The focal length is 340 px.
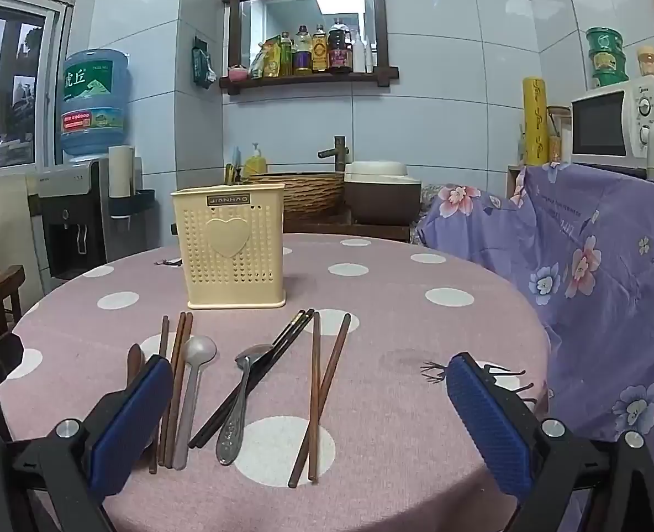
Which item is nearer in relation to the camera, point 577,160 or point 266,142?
point 577,160

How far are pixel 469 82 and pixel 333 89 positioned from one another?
0.597 metres

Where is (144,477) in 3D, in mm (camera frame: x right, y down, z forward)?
(-116, 139, 166)

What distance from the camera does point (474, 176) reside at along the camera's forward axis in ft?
4.376

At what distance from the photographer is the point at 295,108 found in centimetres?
135.3

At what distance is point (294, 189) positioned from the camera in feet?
3.389

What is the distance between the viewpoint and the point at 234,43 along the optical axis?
126.8cm

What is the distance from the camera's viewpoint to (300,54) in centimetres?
119.6

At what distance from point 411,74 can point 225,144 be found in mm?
885

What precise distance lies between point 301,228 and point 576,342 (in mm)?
833

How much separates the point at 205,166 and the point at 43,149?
2.295 ft

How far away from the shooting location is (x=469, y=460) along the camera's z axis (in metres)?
0.187

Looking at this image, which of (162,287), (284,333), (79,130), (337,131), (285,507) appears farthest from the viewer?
(337,131)

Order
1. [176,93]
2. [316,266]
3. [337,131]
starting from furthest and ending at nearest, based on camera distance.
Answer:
1. [337,131]
2. [176,93]
3. [316,266]

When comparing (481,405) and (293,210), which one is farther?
(293,210)

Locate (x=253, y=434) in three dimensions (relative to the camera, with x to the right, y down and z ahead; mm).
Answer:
(-51, 121, 219)

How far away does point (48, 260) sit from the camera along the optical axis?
0.951 m

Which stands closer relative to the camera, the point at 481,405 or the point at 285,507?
the point at 481,405

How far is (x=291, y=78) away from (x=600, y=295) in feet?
4.292

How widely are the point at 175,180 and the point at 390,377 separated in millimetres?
1083

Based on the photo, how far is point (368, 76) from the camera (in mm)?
1211

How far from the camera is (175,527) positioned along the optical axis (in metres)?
0.134

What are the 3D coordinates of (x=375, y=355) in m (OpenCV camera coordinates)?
(0.049, 0.088, 0.324)
